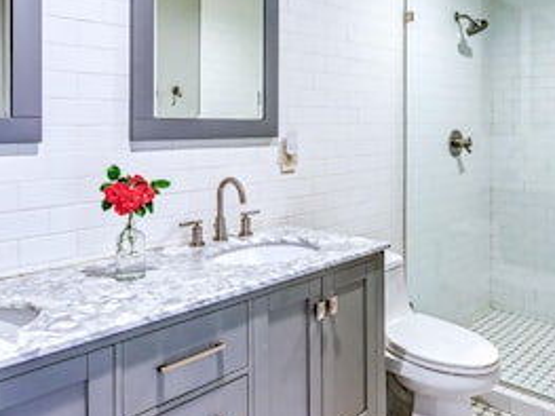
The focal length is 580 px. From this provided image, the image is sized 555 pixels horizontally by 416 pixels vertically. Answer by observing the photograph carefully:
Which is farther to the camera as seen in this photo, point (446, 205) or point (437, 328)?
point (446, 205)

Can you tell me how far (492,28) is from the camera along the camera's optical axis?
3.11 meters

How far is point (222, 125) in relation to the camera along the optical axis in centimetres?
212

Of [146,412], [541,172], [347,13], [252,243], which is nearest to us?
[146,412]

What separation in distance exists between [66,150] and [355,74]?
1.39 metres

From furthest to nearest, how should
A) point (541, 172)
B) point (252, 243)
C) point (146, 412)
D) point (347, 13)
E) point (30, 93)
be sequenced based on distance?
point (541, 172) > point (347, 13) > point (252, 243) > point (30, 93) > point (146, 412)

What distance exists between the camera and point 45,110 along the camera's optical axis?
5.55 ft

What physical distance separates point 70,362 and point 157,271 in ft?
1.60

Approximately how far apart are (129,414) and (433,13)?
2477 mm

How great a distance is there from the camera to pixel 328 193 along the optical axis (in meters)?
2.56

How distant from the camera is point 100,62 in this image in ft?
5.87

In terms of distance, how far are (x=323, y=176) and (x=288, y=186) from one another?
22 cm

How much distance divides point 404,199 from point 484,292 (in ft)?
2.79

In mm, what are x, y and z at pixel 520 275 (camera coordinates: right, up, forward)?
(1396, -379, 3197)

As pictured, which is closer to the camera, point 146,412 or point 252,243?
point 146,412

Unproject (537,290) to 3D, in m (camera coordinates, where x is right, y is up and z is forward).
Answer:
(1.45, -0.45, 3.11)

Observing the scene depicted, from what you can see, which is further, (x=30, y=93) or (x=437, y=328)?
(x=437, y=328)

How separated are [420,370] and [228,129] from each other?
1140mm

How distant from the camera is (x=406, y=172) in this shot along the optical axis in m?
2.97

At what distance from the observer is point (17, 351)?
3.81 feet

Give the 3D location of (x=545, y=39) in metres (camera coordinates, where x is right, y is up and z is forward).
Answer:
(1.49, 0.93, 2.92)

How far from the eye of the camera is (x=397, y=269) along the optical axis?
238cm

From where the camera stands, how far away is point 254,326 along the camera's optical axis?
5.12 feet
